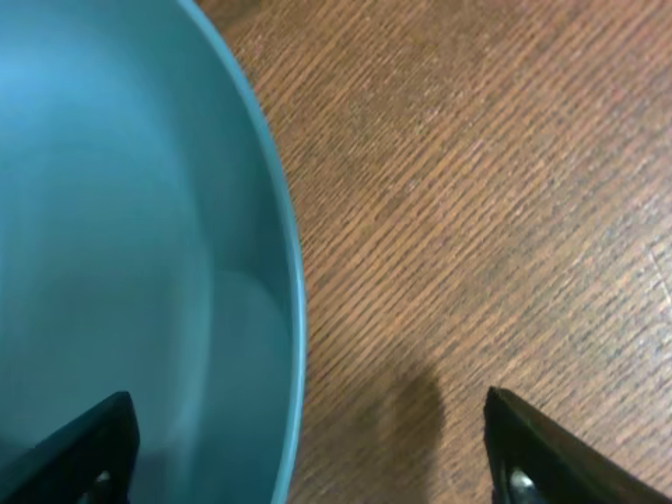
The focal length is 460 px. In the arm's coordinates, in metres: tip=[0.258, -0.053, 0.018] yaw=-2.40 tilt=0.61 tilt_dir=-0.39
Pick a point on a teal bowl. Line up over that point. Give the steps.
Teal bowl: pixel (81, 272)
Where the gripper would land: (330, 391)
Offset right in the picture: about -0.081 m
Offset up in the picture: about 0.033 m
Picture right, in the arm's axes = (cos(yaw), sin(yaw)) = (cos(-2.40), sin(-2.40)) = (-0.737, -0.675)
Picture up, in the arm's axes = (-sin(yaw), cos(yaw)) = (0.675, -0.737)
Move = offset right * picture right + offset up * picture up = -0.081 * (-0.737, -0.675) + 0.033 * (0.675, -0.737) = (0.082, 0.030) m
New position = tip + move = (0.258, -0.053) + (0.082, 0.030) = (0.340, -0.023) m
Distance to move = sqrt(0.082^2 + 0.030^2) = 0.087 m
Already lined up (within 0.02 m)? 0.087 >= 0.02, so no
